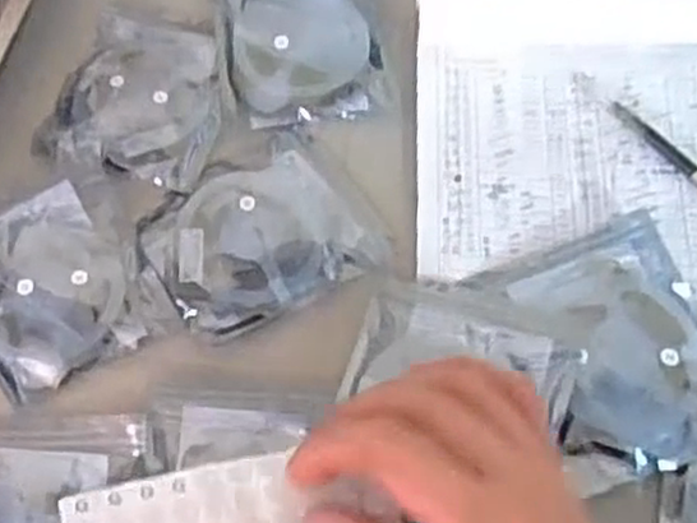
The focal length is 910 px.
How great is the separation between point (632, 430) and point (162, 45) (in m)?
0.414

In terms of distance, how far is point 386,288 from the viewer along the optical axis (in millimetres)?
586

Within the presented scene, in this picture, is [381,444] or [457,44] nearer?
[381,444]

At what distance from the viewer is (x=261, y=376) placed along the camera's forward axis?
1.835ft

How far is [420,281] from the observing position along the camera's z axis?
0.590m

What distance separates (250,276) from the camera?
0.578 meters

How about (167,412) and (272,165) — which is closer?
(167,412)

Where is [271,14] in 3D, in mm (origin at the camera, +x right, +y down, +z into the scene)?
(-58, -185, 672)

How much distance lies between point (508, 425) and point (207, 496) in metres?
0.113

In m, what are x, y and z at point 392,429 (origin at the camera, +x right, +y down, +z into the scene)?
(0.014, 0.057, 0.313)

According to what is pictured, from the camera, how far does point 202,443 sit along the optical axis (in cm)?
53.6

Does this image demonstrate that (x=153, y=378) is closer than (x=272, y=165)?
Yes

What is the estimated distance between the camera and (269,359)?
22.20 inches

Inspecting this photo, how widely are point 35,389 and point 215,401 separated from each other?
11.1 centimetres

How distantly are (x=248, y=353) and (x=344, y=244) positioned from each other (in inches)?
3.78

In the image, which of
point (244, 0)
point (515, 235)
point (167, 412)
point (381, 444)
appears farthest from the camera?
point (244, 0)

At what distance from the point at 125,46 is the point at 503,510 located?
0.494 meters

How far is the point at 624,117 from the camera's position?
2.118ft

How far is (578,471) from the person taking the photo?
1.731ft

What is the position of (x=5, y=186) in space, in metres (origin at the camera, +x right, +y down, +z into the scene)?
(-0.237, -0.051, 0.605)

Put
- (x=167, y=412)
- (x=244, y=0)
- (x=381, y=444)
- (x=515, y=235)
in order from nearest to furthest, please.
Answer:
(x=381, y=444) < (x=167, y=412) < (x=515, y=235) < (x=244, y=0)

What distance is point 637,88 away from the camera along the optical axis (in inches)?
25.78

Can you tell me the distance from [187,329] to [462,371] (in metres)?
0.265
